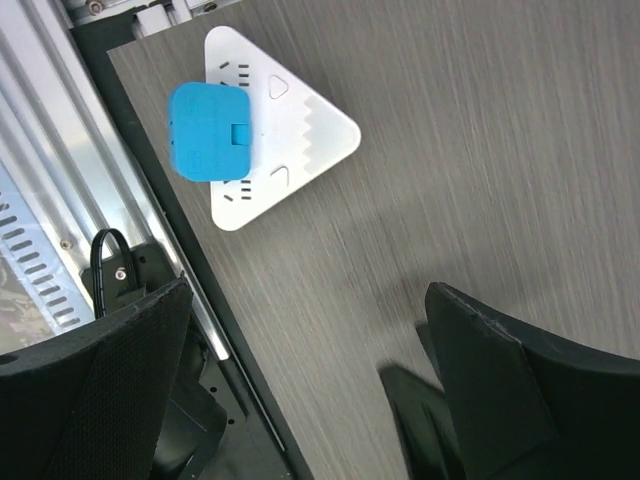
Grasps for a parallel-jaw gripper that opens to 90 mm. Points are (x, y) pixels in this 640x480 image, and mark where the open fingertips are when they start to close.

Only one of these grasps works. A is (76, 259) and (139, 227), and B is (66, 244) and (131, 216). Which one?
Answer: A

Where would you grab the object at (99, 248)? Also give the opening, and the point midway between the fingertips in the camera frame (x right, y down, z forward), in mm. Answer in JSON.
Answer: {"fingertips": [[78, 248], [137, 229]], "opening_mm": 51, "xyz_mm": [-179, -3, 327]}

